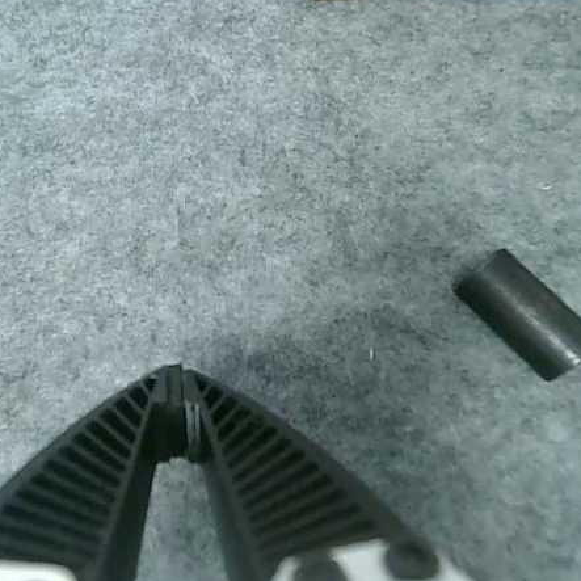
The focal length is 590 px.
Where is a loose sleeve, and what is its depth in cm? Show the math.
Pixel: (526, 314)
Endpoints: (501, 339), (549, 288)
Size in pixels = √((549 - 501)² + (339 - 288)²) = 70 px
Real size ≈ 1.8 cm
Distance = focal length × real size / size in pixels = 590 × 1.8 / 70 = 15.2 cm
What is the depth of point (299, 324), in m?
0.17
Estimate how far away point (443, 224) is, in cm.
18.4
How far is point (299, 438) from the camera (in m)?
0.10
